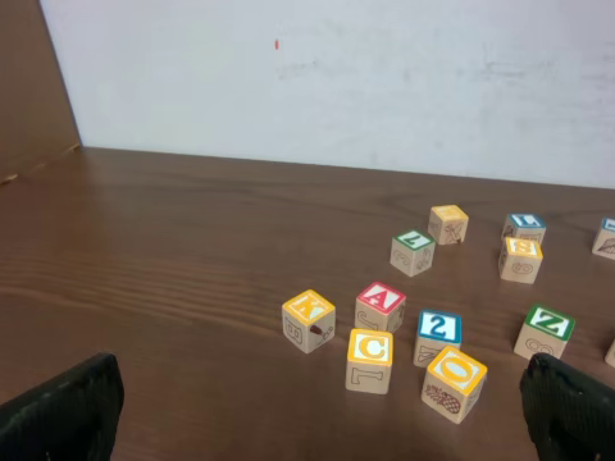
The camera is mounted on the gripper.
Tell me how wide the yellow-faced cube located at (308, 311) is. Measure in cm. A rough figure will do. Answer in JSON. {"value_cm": 5}
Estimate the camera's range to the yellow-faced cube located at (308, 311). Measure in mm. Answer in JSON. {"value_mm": 310}
